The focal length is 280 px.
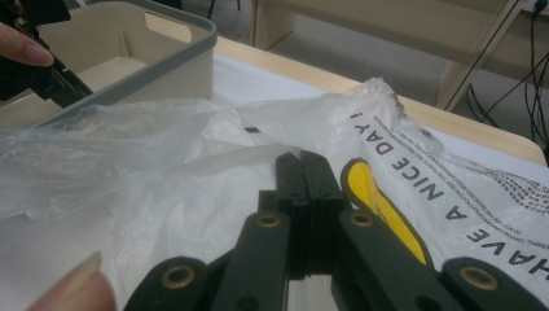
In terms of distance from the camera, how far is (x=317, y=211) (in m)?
0.078

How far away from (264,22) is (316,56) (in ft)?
1.461

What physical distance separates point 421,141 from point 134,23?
0.399 meters

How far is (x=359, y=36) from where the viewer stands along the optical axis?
2.365 metres

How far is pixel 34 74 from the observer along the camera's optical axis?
8.96 inches

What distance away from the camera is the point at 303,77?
1.577ft

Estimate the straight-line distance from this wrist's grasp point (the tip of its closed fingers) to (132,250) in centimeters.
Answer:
18.0

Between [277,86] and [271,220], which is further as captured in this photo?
[277,86]

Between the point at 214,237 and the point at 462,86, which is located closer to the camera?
the point at 214,237

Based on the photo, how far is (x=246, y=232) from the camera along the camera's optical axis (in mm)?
66

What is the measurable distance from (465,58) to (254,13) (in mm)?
1191

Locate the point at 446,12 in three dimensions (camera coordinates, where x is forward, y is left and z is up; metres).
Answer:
(1.304, -0.803, 0.670)

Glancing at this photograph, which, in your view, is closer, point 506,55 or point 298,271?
point 298,271

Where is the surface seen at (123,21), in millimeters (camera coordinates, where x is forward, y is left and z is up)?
(394, 212, 189)

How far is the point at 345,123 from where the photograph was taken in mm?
285

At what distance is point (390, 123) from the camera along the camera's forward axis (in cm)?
28.7

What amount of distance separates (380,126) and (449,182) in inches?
3.21

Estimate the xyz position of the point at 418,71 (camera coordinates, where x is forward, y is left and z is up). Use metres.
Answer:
(2.052, -1.061, 0.614)

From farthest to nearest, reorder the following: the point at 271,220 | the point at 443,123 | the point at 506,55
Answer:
the point at 506,55 → the point at 443,123 → the point at 271,220

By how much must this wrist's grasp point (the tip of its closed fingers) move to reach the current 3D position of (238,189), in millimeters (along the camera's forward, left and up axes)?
(148, 41, -25)

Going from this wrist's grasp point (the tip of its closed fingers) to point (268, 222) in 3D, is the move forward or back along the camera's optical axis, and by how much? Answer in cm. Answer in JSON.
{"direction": "back", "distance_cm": 4.1}

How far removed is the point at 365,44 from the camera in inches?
89.55

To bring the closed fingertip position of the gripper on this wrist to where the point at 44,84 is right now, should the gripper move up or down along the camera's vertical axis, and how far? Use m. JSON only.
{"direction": "up", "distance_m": 0.066}

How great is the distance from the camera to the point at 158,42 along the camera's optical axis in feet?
1.278

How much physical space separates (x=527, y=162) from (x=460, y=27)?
126.6 centimetres

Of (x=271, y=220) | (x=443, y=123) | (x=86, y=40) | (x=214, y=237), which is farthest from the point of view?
(x=443, y=123)

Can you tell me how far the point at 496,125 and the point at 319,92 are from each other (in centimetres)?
166.9
